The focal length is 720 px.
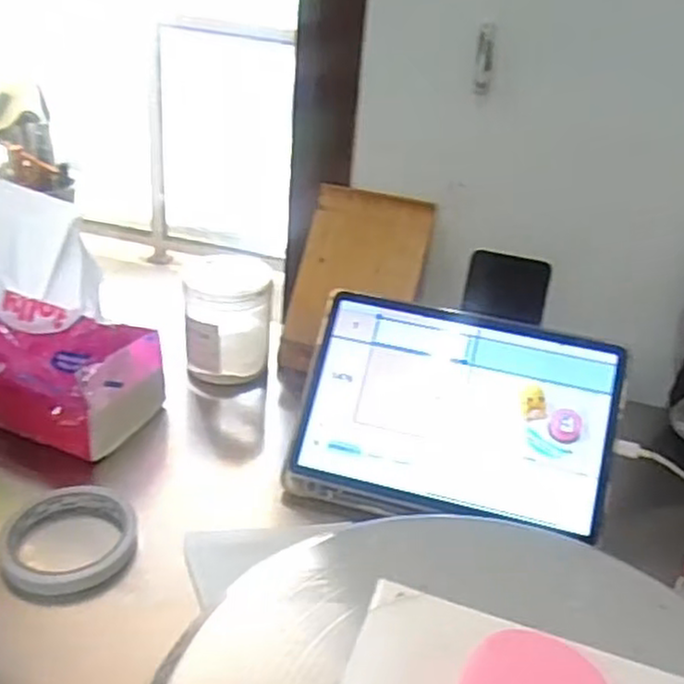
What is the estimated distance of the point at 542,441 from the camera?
1.896ft

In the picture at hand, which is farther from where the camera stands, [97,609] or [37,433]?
[97,609]

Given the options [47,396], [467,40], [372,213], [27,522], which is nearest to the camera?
[27,522]

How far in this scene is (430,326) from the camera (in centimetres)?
61.7

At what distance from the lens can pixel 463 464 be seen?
58.3cm

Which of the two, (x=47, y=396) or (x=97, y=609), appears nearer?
(x=47, y=396)

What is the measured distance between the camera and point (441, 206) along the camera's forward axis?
2.459 feet

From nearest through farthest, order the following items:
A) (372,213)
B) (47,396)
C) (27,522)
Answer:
(27,522) → (47,396) → (372,213)

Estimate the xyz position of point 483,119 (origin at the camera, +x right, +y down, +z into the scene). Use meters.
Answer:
(0.141, -0.221, 0.713)

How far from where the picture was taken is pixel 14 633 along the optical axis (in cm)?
64.4

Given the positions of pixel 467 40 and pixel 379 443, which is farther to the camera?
pixel 467 40

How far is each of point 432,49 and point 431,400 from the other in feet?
1.118

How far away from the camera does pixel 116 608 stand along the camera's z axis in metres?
0.702

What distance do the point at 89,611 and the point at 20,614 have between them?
2.43 inches

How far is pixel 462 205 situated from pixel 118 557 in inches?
18.59

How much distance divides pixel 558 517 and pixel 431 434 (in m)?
0.117

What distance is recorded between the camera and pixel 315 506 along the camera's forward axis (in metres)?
0.599

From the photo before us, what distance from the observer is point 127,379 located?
63.1 centimetres

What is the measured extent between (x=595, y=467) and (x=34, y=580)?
419 mm

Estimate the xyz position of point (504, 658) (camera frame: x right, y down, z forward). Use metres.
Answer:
(0.060, 0.117, 0.267)

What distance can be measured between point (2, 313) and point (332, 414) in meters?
0.302

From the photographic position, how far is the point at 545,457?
1.884ft

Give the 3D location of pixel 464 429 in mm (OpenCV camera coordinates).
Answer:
(100, 72, 590)
